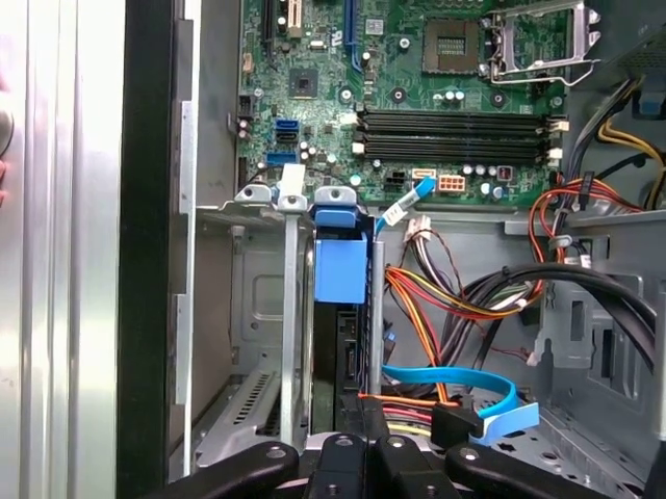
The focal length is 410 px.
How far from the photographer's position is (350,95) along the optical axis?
30.9cm

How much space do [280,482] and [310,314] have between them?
0.08 m

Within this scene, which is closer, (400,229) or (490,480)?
(490,480)

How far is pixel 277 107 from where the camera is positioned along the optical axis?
1.017 feet

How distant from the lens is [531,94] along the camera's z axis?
12.16 inches

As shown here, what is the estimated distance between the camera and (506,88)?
1.013 ft

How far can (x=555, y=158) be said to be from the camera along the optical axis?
0.29 m

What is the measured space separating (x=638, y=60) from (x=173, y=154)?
0.977ft

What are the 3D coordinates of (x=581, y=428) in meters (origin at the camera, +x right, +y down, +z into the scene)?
(0.165, 0.116, 0.271)

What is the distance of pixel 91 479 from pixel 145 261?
0.954ft

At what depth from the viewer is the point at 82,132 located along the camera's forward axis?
0.33 meters

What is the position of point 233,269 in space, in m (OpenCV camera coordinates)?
(-0.079, 0.012, 0.328)

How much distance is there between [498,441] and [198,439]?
17.7 cm

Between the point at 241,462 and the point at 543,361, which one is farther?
the point at 543,361

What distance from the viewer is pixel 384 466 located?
102mm

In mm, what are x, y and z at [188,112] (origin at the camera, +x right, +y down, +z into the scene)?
(-57, -56, 161)

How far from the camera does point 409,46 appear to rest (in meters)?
0.31

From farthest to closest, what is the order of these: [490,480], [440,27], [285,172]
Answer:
[440,27] → [285,172] → [490,480]

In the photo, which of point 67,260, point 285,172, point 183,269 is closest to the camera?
point 183,269

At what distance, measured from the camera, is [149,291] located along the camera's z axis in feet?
0.52

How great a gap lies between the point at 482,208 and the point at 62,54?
35.7cm

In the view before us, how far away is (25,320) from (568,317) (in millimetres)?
414

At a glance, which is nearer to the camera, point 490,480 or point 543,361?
point 490,480
